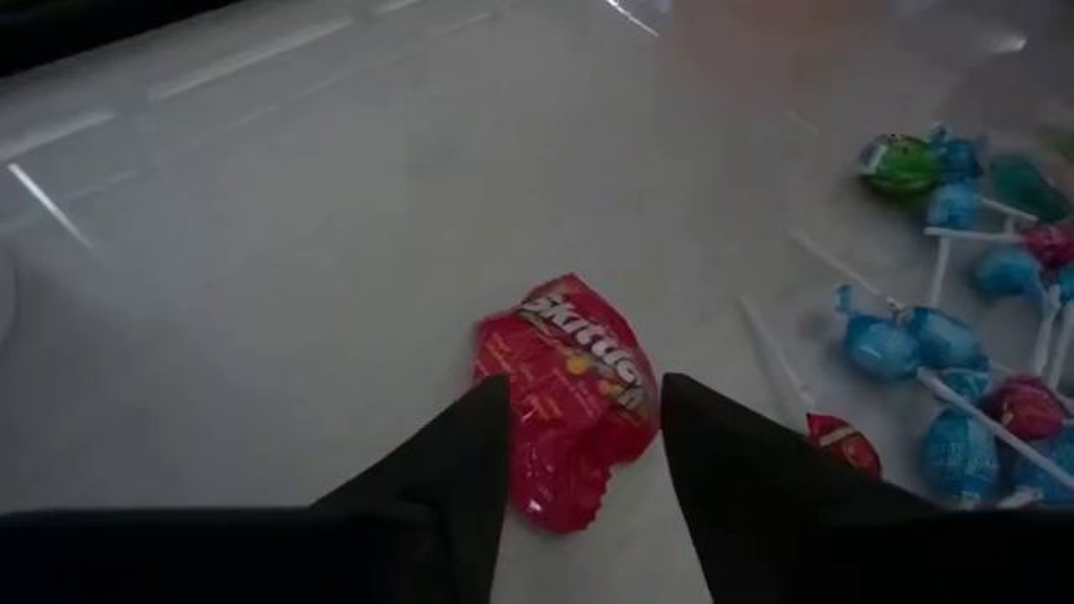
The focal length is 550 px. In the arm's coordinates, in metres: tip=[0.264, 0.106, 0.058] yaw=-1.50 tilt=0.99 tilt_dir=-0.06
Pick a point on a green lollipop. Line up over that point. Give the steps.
Green lollipop: pixel (896, 160)
Where the gripper would land: (548, 472)
Offset right in the image ≈ 0.160 m
Offset up in the image ≈ 0.149 m
Image right, in the arm's axes = (cos(yaw), sin(yaw)) = (cos(-1.50), sin(-1.50)) = (0.071, -0.997)
Image up, in the arm's axes = (-sin(yaw), cos(yaw)) = (0.997, 0.071)
Move = offset right × image right + offset up × image up = 0.160 × (0.071, -0.997) + 0.149 × (0.997, 0.071) = (0.160, -0.149) m
New position = tip + move = (0.264, 0.106) + (0.160, -0.149) = (0.424, -0.043) m
Distance to move = √(0.160² + (-0.149)²) = 0.219 m
Lined up before moving (within 0.02 m)? 0.219 ≥ 0.02, so no
